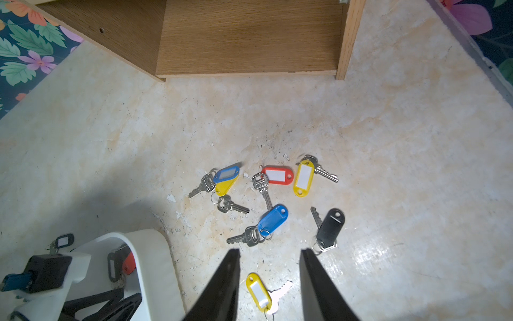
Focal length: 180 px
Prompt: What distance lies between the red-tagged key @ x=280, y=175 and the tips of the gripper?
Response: 16.8 cm.

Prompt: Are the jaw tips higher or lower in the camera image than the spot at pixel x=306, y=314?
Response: Higher.

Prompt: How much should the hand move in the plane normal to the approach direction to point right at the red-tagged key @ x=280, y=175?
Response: Right 2.6 cm; down 4.9 cm.

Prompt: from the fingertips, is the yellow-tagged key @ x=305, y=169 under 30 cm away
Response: Yes.

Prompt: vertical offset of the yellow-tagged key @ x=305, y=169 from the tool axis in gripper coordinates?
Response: Down 3.7 cm.

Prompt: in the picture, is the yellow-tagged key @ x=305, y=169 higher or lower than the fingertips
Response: Higher.

